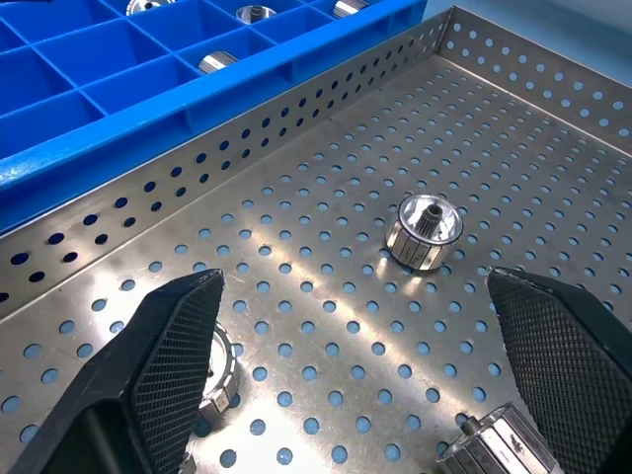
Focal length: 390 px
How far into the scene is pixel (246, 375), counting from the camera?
17.9 cm

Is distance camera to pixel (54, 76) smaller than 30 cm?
yep

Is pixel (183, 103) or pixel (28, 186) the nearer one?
pixel (28, 186)

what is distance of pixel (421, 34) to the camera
33.1 cm

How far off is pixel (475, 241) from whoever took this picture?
24.7 cm

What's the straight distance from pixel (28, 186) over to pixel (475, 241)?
24.2 cm

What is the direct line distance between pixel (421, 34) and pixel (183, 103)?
23.2 cm

